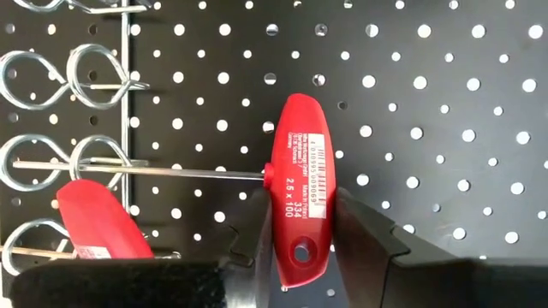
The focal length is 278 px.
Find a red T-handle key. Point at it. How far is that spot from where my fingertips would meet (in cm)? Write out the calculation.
Where the fingertips would meet: pixel (304, 202), depth ≈ 10.9 cm
Red T-handle key: pixel (299, 192), depth ≈ 9.7 cm
Ahead = object depth - fingertip depth = 9.7 - 10.9 = -1.2 cm
Right of the fingertips ≈ -0.3 cm
Down from the fingertips ≈ -0.5 cm
Straight-line distance = sqrt(ahead^2 + right^2 + down^2) = sqrt((-1.2)^2 + (-0.3)^2 + (-0.5)^2) = 1.3 cm
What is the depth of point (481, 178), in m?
0.14
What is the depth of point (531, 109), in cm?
13.0
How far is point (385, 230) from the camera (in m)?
0.07
